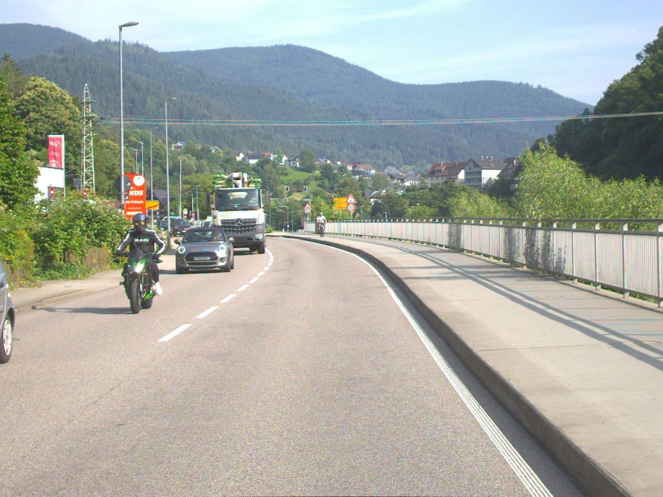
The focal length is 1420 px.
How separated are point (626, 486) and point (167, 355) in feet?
30.9

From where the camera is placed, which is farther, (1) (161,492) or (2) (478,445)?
(2) (478,445)

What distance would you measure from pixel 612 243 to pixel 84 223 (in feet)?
63.0

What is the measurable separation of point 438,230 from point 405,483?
177ft

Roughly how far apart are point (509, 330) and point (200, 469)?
8.30 meters

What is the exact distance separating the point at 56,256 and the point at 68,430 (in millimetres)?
28984

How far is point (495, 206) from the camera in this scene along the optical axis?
48991 mm

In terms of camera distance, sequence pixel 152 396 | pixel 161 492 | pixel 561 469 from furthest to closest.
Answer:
pixel 152 396, pixel 561 469, pixel 161 492

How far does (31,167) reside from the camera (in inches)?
1734

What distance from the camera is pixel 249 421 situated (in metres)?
10.7

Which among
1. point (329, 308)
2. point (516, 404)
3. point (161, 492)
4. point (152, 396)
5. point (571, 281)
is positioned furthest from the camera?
point (571, 281)

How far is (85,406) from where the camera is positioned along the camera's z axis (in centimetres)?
1166

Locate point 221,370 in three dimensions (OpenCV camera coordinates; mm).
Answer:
(-1123, 1233, 14469)

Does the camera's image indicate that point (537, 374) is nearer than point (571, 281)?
Yes

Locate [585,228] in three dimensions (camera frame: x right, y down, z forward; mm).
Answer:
(4699, -364, 26246)

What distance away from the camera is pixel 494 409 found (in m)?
11.3

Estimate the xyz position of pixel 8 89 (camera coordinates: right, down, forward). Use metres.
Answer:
(-10.01, -4.90, 44.01)

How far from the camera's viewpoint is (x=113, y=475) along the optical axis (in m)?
8.62

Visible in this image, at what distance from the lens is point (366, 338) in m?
18.2

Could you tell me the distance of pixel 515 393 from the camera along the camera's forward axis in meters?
11.4

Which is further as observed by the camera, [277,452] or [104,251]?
[104,251]

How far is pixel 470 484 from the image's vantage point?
326 inches

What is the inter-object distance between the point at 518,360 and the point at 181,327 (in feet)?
25.8
